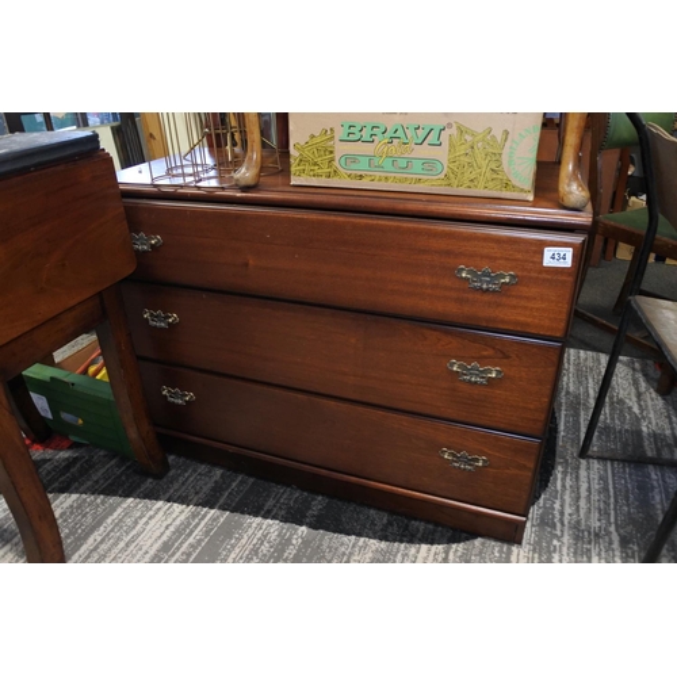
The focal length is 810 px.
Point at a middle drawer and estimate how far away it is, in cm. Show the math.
Pixel: (351, 355)
Endpoints: (127, 314), (550, 391)
Size in the image = sqrt((550 - 127)^2 + (391 - 314)^2) = 430 px
Physical size ≈ 78.2 cm
Distance = focal length * physical size / size in the image = 810 * 78.2 / 430 = 147.3 cm
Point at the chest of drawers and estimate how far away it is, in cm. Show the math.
Pixel: (356, 340)
Endpoints: (125, 291), (555, 377)
Size in the image = sqrt((555 - 125)^2 + (377 - 291)^2) = 439 px
Physical size ≈ 79.3 cm
Distance = focal length * physical size / size in the image = 810 * 79.3 / 439 = 146.3 cm
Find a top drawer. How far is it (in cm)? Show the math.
Pixel: (364, 261)
Endpoints: (133, 233), (572, 286)
Size in the image = sqrt((572 - 133)^2 + (286 - 233)^2) = 442 px
Physical size ≈ 74.8 cm
Distance = focal length * physical size / size in the image = 810 * 74.8 / 442 = 137.1 cm
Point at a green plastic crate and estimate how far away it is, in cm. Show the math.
Pixel: (77, 408)
Endpoints: (26, 370), (133, 452)
Size in the image = sqrt((133 - 26)^2 + (452 - 370)^2) = 135 px
Physical size ≈ 30.0 cm
Distance = focal length * physical size / size in the image = 810 * 30.0 / 135 = 180.0 cm
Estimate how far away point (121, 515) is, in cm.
168.5
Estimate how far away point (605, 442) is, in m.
1.868
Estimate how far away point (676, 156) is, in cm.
141.2
